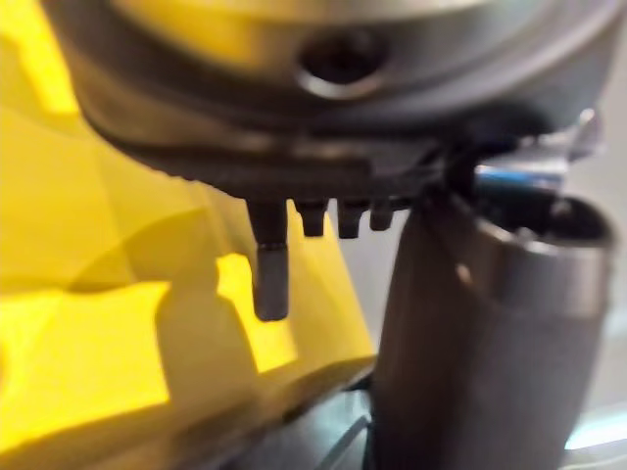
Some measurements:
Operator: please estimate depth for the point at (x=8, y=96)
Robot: 8.0 centimetres
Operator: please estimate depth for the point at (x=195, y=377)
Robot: 11.6 centimetres
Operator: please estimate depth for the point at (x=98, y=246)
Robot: 9.4 centimetres
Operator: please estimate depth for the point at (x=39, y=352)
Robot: 7.6 centimetres
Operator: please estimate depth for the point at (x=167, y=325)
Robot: 11.0 centimetres
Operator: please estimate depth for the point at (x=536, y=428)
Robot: 5.0 centimetres
